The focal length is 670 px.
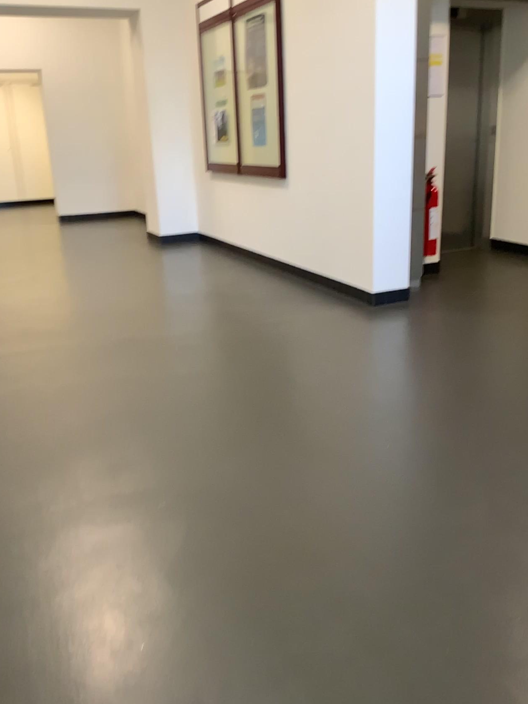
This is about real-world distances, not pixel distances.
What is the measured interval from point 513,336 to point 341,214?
5.02ft

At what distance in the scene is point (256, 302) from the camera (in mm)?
4758

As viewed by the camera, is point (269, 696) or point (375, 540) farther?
point (375, 540)

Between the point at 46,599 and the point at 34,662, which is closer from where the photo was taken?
the point at 34,662

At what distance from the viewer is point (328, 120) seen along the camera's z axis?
462cm

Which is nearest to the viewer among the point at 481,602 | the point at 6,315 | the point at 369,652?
the point at 369,652

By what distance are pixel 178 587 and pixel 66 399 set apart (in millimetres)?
1574

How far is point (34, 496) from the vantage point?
2329 mm

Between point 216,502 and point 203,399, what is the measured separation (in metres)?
0.93

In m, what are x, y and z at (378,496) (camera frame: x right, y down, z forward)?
(0.38, 0.48, 2.23)

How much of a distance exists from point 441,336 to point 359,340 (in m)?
0.47

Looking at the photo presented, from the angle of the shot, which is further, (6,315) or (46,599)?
(6,315)

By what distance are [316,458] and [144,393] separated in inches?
41.5

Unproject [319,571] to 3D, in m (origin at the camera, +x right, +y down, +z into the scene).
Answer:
(0.15, 0.61, 1.86)

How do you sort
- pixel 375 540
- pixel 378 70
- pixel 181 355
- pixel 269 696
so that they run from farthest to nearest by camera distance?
pixel 378 70 > pixel 181 355 > pixel 375 540 > pixel 269 696

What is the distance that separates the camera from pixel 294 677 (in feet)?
4.94

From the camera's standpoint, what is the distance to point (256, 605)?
1.74m

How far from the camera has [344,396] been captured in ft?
10.1

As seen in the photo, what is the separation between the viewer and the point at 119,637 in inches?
65.2

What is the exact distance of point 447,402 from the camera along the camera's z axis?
2.96 meters

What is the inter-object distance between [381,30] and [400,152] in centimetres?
76

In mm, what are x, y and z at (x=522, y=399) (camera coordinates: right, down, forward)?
(1147, 210, 2951)

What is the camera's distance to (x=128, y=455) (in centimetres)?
259
